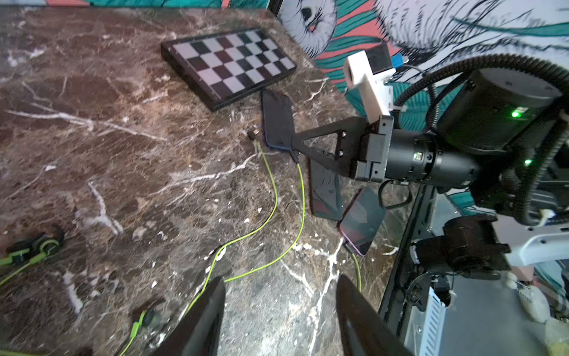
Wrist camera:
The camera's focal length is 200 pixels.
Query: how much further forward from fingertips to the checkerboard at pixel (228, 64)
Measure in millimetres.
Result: That'd be 392 mm.
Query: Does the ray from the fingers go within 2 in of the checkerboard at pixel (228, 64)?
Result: no
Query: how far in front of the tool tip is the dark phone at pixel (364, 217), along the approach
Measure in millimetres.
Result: Looks like 270 mm.
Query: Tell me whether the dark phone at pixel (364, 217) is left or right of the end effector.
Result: Confirmed: right.
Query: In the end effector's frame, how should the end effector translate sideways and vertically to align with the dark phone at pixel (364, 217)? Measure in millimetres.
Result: Move the gripper 178 mm to the right and 178 mm down.
